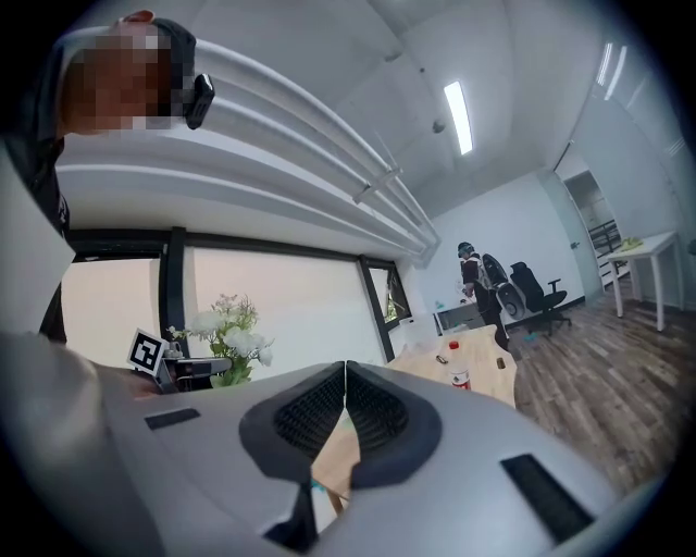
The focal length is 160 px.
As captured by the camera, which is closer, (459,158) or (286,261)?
(286,261)

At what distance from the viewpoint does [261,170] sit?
741mm

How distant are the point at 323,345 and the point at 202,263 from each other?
0.969 meters

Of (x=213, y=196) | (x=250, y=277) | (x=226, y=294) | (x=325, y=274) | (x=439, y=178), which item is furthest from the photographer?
(x=439, y=178)

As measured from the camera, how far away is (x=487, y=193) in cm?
219.5

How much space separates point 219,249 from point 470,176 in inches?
151.87

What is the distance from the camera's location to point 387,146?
6.214 ft

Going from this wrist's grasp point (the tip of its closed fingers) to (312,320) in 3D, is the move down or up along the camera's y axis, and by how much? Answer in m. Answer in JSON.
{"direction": "down", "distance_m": 0.267}

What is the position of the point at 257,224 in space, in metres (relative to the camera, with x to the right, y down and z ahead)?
(-0.521, -0.307, 0.854)

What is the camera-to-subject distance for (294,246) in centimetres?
120.8

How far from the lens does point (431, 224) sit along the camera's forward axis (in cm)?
200.3

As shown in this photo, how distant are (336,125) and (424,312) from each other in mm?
2294

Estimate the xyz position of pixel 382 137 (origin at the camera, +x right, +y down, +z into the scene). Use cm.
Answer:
(45.2, -182.1, 172.4)

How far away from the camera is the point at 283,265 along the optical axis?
1.159m

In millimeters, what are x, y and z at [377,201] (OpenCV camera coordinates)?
(254, -633, 1281)

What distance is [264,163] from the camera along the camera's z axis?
71.4 centimetres

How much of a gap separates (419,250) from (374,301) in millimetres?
1788

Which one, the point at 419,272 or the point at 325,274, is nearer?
the point at 325,274

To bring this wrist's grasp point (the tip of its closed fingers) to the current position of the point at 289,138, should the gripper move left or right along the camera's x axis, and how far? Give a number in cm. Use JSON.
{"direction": "left", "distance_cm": 26.3}

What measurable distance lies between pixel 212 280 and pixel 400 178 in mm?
3044

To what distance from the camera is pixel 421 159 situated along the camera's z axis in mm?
2181

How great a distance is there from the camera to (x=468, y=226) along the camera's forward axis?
247.5 cm

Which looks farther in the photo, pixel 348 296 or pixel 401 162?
pixel 401 162

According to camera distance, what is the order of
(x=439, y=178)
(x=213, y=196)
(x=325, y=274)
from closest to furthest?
(x=213, y=196)
(x=325, y=274)
(x=439, y=178)

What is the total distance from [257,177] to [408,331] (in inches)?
54.49

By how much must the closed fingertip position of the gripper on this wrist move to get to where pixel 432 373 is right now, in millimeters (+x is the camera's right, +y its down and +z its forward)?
(429, 425, 588)

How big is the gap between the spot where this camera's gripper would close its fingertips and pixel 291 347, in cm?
104.2
